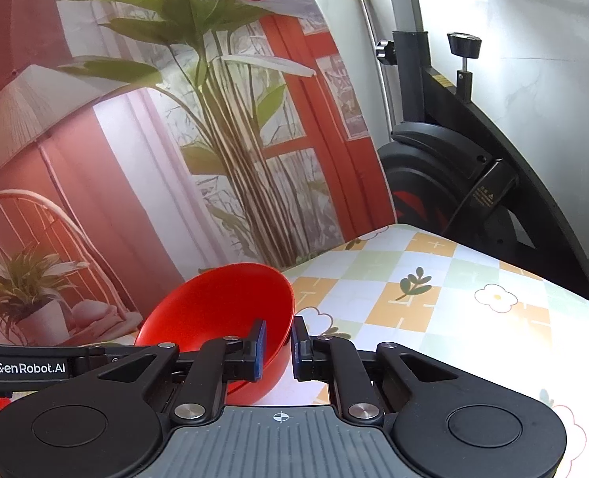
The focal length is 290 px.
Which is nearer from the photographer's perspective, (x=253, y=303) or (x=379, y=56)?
(x=253, y=303)

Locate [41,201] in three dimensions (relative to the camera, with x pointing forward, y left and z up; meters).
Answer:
(0.348, 0.408, 0.069)

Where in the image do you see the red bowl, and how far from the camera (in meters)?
(220, 307), 0.195 meters

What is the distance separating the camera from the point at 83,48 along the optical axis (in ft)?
0.95

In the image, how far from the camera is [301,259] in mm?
526

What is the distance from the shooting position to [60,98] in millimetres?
305

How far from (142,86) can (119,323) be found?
0.42 meters

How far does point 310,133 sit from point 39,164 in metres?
0.45

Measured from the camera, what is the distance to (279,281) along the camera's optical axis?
16.5 cm

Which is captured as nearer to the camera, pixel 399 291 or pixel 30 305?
pixel 399 291

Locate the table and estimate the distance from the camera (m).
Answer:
(430, 295), 0.247 m

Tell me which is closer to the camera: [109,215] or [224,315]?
[224,315]

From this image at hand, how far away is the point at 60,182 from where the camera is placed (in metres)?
0.35

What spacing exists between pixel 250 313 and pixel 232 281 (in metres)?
0.03

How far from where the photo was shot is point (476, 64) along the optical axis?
531mm

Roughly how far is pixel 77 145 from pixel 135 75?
13.8cm

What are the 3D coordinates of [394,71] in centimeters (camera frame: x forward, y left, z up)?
(76.6, -31.1, 51.7)

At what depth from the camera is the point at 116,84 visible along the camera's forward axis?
339mm

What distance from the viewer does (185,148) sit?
1.372ft
